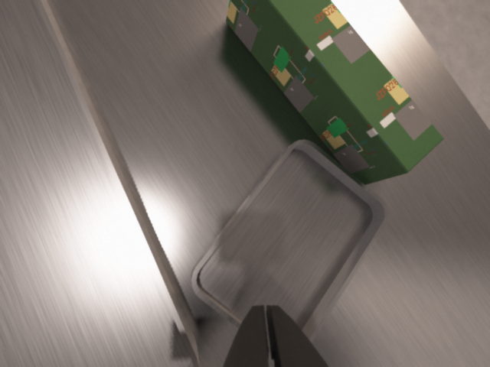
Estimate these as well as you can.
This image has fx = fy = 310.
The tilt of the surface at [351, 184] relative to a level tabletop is 88°.
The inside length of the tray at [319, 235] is 12.6 cm.
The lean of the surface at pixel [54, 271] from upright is 90°.
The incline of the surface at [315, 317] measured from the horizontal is 89°.
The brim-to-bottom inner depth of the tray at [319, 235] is 1.5 cm.
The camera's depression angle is 76°.
